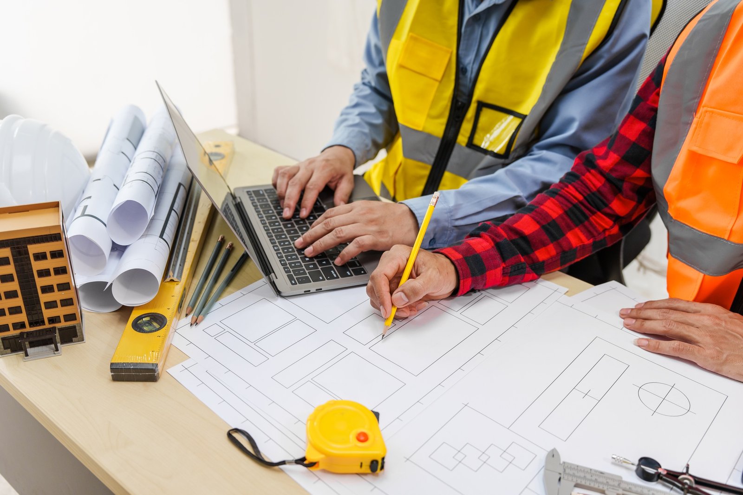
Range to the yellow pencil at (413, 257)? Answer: 34.6 in
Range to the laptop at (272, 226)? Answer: 40.1 in
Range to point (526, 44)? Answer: 41.6 in
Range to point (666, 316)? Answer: 33.9 in
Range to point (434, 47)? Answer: 44.3 in
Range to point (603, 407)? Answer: 29.9 in
